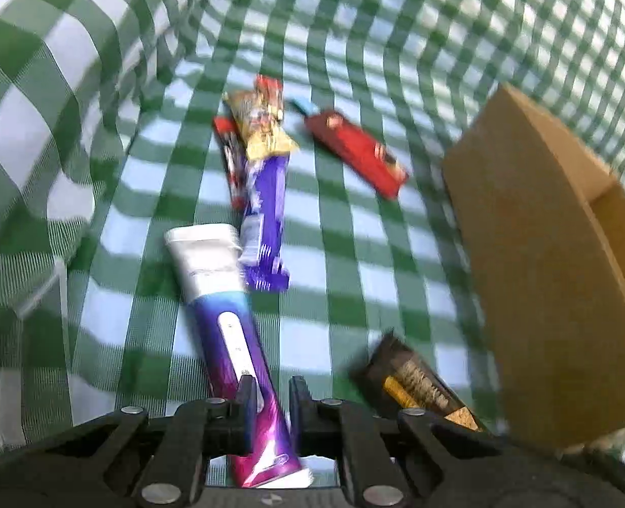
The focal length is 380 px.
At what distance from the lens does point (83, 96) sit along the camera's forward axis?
6.09 inches

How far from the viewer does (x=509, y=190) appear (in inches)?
12.43

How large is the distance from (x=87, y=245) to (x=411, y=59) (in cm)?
55.8

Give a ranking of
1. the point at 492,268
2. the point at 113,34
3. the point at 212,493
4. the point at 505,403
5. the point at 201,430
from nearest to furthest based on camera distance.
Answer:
the point at 212,493
the point at 201,430
the point at 113,34
the point at 505,403
the point at 492,268

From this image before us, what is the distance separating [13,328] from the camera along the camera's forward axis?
0.369ft

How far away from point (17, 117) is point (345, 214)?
248 mm

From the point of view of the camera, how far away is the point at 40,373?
0.402 ft

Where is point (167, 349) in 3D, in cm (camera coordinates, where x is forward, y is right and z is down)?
(19.0, -7.9, 5.1)

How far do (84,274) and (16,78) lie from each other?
0.377 feet

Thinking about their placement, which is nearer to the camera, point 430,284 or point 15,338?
point 15,338

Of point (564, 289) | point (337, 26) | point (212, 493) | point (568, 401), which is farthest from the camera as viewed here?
point (337, 26)

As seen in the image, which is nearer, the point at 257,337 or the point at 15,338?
the point at 15,338

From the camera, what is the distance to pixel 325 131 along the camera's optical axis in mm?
349

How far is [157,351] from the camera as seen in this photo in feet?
0.616

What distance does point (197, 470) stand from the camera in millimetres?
62

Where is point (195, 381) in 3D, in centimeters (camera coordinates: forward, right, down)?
(18.7, -6.2, 6.8)

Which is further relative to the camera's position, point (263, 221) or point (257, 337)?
point (263, 221)

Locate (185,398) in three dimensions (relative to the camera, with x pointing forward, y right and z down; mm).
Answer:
(179, -66, 75)

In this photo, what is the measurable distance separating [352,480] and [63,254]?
0.467 ft

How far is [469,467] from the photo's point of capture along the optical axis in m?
0.063

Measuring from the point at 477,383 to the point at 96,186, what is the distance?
298 mm

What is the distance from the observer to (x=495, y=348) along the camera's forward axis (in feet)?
0.954

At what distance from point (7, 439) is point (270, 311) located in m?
0.165
